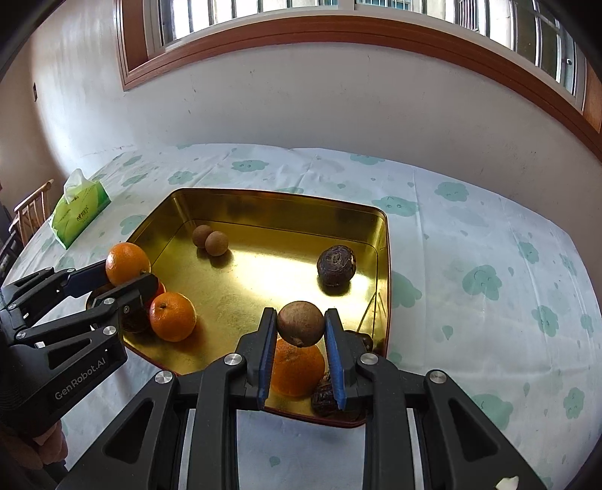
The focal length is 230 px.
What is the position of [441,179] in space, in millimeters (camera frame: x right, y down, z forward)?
(240, -131, 327)

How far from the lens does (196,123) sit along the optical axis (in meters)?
0.559

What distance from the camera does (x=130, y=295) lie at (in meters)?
0.114

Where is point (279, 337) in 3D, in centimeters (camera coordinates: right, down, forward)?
(-1.4, 5.5, 14.9)

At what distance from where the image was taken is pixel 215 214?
25.9cm

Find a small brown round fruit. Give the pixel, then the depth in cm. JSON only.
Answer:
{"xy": [300, 323], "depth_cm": 10.7}

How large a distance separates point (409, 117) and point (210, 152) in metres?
0.427

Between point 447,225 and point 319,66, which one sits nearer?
point 447,225

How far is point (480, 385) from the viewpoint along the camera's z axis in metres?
0.129

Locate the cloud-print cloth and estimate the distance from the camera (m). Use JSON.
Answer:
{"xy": [489, 271], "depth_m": 0.207}

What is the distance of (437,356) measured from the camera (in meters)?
0.154

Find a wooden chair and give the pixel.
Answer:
(32, 211)

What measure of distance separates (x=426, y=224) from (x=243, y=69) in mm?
528

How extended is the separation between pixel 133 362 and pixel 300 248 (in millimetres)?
200

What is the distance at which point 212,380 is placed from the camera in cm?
6.4

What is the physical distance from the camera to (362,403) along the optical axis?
0.208 ft

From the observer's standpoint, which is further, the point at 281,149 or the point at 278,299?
the point at 281,149

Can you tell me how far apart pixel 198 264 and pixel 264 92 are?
1.496ft

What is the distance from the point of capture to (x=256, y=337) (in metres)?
0.092

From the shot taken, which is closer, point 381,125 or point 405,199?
point 405,199
